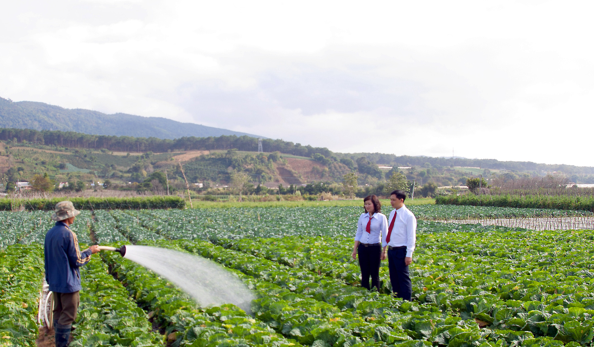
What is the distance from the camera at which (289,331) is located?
5579 mm

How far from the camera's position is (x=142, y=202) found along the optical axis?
136 feet

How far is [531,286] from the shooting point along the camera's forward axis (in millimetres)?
7566

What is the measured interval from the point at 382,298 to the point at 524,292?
2436 mm

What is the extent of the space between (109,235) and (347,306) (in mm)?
14375

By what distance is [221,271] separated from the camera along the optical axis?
9.71 m

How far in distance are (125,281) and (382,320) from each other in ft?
20.5

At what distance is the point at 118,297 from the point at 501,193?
1755 inches

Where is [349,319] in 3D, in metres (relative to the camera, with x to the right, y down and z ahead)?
(0.70, 1.98, 5.76)

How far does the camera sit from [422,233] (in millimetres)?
19750

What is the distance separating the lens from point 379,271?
8.22 meters

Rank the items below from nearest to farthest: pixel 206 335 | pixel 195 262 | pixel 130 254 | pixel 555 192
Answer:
pixel 206 335 → pixel 130 254 → pixel 195 262 → pixel 555 192

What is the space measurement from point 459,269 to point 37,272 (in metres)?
9.36

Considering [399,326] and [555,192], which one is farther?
[555,192]

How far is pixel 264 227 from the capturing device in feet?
67.0

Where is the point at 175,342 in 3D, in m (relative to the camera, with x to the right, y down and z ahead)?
(-1.68, 2.34, 5.61)

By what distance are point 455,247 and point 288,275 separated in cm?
726

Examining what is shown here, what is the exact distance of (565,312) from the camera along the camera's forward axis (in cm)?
610

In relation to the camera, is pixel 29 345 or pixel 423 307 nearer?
pixel 29 345

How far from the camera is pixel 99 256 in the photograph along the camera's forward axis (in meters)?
11.6

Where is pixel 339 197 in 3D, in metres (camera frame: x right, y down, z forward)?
(6.56, 3.97, 70.21)

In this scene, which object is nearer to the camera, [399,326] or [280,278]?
[399,326]

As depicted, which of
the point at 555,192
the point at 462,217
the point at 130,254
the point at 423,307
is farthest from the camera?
the point at 555,192
